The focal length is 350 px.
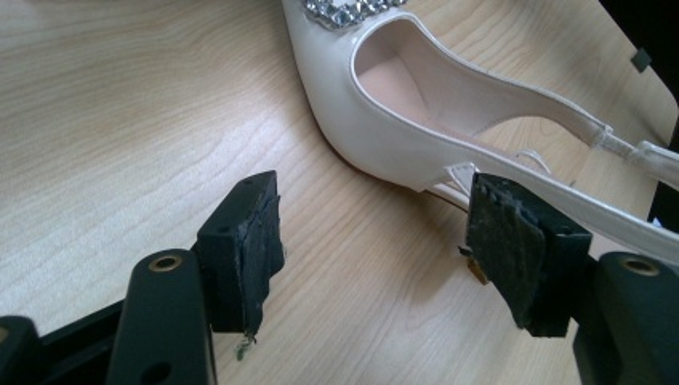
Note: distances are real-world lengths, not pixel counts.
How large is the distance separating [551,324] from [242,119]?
15.0 cm

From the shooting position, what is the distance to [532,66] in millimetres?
306

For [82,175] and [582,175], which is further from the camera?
[582,175]

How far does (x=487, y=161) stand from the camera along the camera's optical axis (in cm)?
11.7

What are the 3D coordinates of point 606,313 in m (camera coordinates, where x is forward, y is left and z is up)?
(0.062, -0.048, -0.022)

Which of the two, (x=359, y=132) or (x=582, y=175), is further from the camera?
(x=582, y=175)

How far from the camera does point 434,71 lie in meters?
0.20

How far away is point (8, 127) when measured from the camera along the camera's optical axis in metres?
0.13

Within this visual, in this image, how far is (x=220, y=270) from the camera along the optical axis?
7.2 centimetres

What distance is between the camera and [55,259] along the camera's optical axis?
0.12 m

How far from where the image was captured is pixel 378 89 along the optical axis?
20.8cm

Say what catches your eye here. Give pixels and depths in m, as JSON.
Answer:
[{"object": "shoe", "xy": [377, 121], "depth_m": 0.156}]

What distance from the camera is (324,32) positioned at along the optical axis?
0.548 feet

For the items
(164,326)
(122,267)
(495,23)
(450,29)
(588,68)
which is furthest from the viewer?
(588,68)

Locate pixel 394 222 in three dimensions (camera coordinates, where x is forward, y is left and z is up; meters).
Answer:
(0.191, -0.030, -0.016)

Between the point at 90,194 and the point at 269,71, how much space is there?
0.340 ft

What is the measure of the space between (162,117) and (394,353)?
15.4cm

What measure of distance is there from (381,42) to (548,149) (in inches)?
6.68
